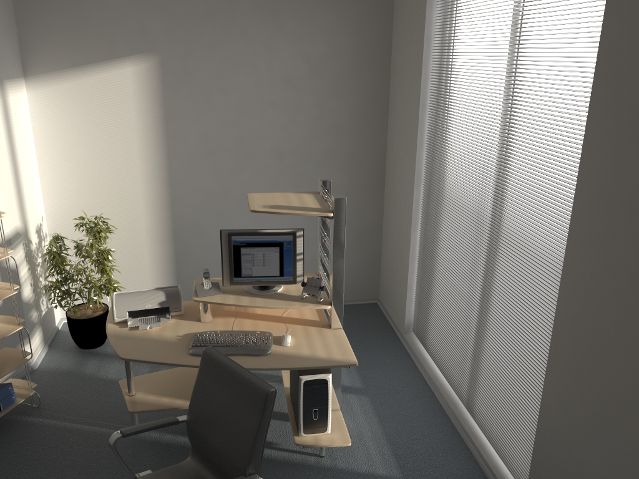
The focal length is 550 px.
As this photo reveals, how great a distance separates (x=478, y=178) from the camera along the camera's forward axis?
11.2 ft

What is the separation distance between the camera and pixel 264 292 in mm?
3522

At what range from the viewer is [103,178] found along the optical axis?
472 cm

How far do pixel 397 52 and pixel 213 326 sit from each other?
2.76 metres

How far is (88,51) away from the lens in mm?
4393

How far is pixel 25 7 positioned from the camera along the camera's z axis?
4.23 metres

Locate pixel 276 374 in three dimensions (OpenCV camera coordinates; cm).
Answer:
(-33, 104, 426)

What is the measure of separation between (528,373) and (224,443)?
161 cm

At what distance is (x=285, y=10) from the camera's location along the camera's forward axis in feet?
14.9

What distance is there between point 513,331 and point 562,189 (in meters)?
0.89

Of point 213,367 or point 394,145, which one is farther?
point 394,145

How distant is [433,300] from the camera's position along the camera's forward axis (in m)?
4.23

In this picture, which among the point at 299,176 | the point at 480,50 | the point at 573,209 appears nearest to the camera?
the point at 573,209

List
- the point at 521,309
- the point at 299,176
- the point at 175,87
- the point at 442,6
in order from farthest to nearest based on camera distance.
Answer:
the point at 299,176
the point at 175,87
the point at 442,6
the point at 521,309

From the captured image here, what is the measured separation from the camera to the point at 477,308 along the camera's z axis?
3.50 metres

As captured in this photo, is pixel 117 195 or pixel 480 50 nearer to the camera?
pixel 480 50

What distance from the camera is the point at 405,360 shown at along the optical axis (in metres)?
4.48

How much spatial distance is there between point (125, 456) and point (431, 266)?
2490 mm

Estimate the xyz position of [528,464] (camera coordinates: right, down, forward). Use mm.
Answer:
(1114, 1197, 2945)

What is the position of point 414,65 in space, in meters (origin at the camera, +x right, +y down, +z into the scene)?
(0.73, -1.33, 4.24)

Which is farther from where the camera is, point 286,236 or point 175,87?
point 175,87

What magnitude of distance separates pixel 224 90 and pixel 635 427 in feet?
12.5

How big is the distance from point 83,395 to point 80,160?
6.34 ft
